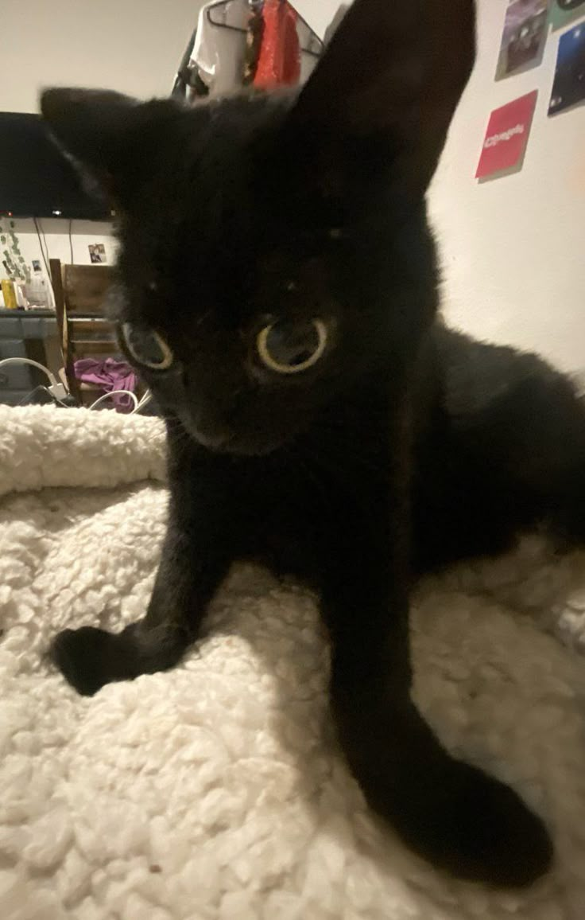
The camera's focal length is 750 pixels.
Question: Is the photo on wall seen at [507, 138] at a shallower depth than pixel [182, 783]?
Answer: No.

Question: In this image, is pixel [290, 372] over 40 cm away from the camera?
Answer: Yes.

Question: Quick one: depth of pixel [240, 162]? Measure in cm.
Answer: About 57.6 cm.

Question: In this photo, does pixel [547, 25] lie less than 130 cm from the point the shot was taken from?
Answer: Yes.

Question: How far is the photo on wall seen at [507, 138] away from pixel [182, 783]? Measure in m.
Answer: About 0.981 m.

